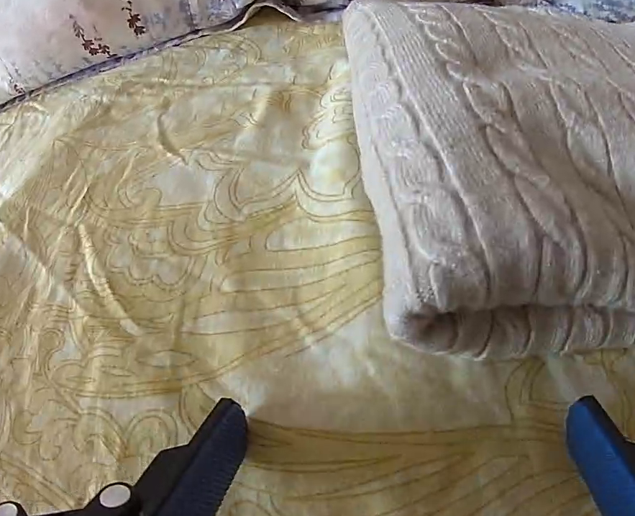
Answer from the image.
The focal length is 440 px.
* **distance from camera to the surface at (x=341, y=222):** 0.16 meters
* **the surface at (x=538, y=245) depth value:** 0.09 meters
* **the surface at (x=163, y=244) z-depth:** 0.17 meters
